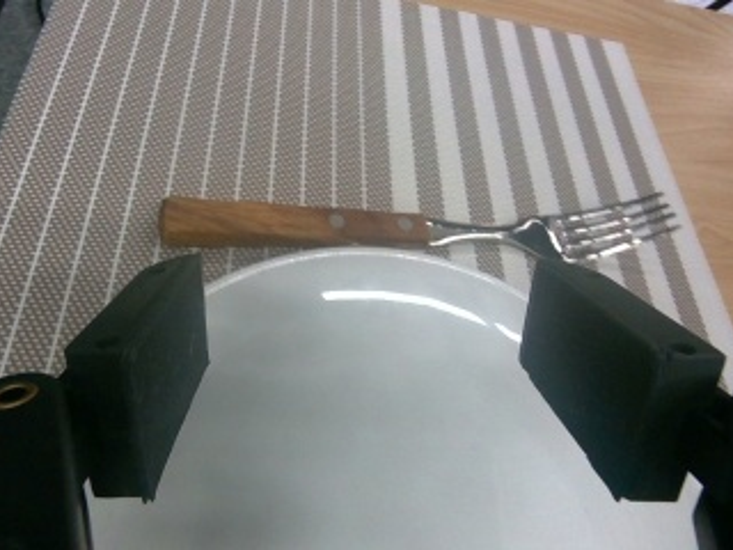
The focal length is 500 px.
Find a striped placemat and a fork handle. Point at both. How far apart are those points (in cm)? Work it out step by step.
Striped placemat: pixel (369, 104), depth: about 23.0 cm
Fork handle: pixel (200, 223), depth: about 16.8 cm
Gap in the image plane: about 8.8 cm
Depth gap = 23.0 - 16.8 = 6.2 cm
Distance = sqrt(gap in the image plane^2 + depth gap^2) = sqrt(8.8^2 + 6.2^2) = 10.8 cm
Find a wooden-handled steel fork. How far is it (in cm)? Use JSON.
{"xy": [589, 234], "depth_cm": 21.9}
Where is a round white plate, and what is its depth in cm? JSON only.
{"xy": [376, 438], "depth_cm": 15.8}
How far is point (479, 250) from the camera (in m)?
0.203
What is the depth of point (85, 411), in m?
0.069
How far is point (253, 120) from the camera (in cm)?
21.2
